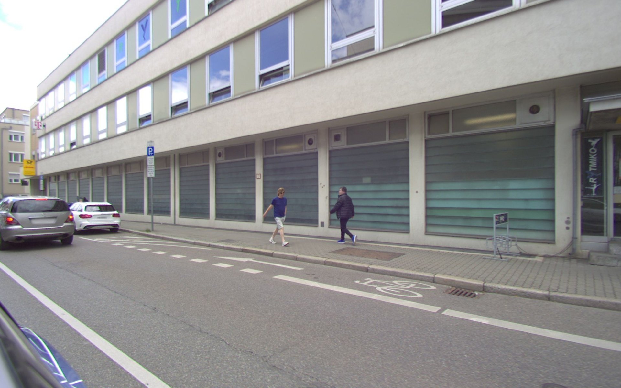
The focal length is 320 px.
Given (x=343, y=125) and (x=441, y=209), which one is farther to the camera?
(x=343, y=125)

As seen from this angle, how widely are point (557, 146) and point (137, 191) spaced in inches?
857

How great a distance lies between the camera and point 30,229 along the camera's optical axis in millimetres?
9646

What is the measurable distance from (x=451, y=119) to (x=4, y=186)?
55.6 meters

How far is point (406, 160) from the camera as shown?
951 centimetres

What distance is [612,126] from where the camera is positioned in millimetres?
6733

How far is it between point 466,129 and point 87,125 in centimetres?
2864

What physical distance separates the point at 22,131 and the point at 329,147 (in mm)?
52188

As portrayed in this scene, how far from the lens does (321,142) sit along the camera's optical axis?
11.4m

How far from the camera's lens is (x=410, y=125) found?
9349 mm

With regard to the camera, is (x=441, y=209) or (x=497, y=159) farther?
(x=441, y=209)

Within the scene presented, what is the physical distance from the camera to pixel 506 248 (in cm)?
693

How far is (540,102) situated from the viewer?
7456 millimetres

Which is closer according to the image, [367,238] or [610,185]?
[610,185]

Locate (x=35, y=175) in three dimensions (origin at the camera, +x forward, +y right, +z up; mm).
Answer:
(34794, -29157, 1801)

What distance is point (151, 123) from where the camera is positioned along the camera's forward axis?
712 inches

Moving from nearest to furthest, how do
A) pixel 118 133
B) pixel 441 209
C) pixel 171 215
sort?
pixel 441 209 < pixel 171 215 < pixel 118 133

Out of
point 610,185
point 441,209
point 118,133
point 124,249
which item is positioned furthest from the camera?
point 118,133

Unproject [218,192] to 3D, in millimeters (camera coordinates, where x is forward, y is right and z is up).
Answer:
(15482, -4187, 16)

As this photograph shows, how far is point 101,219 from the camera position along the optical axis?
47.7ft

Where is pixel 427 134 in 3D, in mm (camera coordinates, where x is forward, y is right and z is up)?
(9099, 3428, 1608)

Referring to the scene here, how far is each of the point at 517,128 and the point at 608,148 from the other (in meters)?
1.72

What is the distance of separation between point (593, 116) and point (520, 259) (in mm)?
3037
